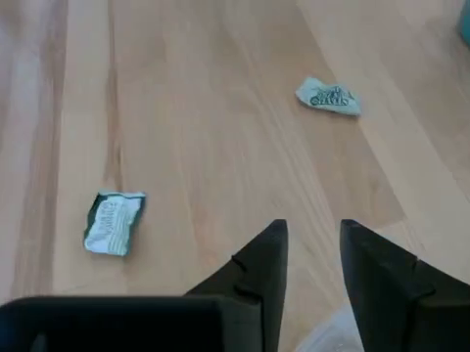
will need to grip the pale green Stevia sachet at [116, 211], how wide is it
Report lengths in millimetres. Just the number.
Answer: 33
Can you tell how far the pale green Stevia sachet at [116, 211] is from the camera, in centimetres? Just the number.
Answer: 21.6
